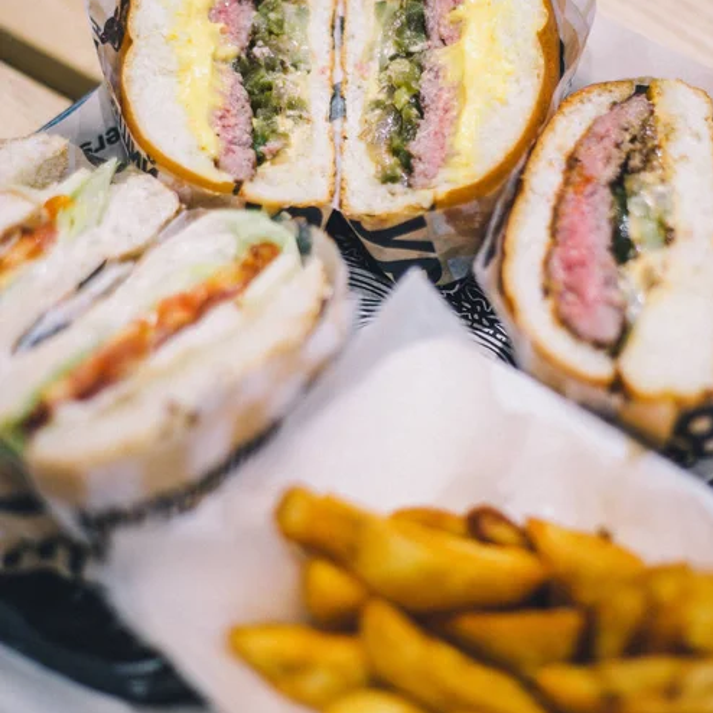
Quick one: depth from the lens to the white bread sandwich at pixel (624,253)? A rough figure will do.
39 cm.
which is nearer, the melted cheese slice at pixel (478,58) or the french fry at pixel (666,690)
The french fry.
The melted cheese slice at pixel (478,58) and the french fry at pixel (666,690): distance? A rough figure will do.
22 cm.
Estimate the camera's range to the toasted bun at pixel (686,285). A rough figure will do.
38 cm.
